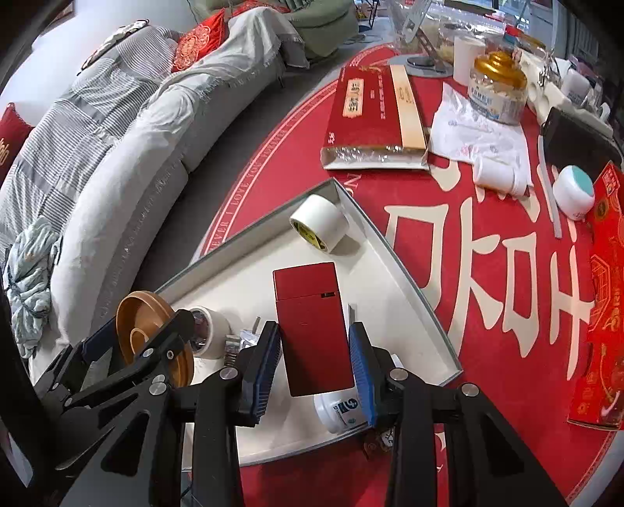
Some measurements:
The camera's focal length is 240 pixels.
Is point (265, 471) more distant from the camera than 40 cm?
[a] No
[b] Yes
a
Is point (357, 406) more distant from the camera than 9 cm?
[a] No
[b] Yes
b
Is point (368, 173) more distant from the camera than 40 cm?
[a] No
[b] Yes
a
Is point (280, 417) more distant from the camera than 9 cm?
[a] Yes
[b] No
a
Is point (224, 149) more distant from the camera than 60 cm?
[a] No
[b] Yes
b
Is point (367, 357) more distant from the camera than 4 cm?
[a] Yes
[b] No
a
